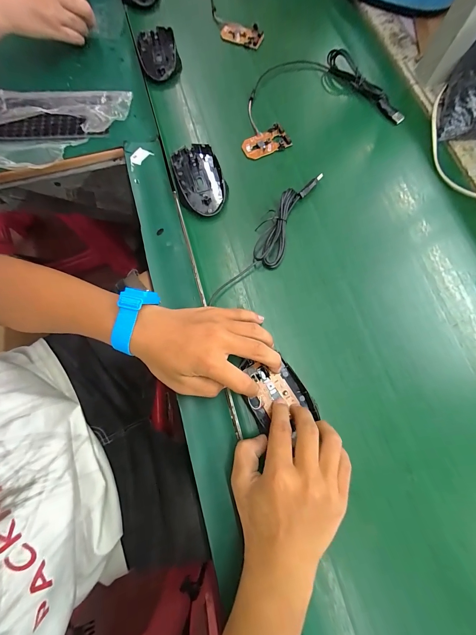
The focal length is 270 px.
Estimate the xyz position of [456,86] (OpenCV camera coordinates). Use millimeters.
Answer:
(314, -332, 391)

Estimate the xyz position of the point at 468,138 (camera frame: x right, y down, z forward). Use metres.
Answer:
(0.335, -0.260, 0.397)

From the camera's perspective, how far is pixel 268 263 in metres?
0.34

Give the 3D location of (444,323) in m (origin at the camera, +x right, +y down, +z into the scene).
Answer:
(0.248, 0.007, 0.327)

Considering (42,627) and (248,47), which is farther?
(248,47)

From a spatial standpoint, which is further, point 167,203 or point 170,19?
point 170,19

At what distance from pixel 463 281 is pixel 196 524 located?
1.614ft

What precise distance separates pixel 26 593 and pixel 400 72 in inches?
31.60

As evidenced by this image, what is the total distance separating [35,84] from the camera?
0.42 m

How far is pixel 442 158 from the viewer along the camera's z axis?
0.41 m

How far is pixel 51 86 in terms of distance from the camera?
416 mm

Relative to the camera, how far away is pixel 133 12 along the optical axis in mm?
473

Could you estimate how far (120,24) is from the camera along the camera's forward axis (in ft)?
1.53

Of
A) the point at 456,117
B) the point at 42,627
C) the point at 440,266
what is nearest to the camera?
the point at 42,627

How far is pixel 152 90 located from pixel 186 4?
0.21 meters

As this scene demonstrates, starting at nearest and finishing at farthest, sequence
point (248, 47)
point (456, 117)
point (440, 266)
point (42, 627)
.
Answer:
point (42, 627) < point (440, 266) < point (456, 117) < point (248, 47)

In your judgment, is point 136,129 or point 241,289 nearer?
point 241,289

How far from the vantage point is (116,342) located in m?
0.27

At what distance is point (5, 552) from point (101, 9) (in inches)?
30.10

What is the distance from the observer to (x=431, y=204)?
455 millimetres

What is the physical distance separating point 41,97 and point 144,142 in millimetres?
175

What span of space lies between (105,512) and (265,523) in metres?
0.26

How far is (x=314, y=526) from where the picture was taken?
211mm
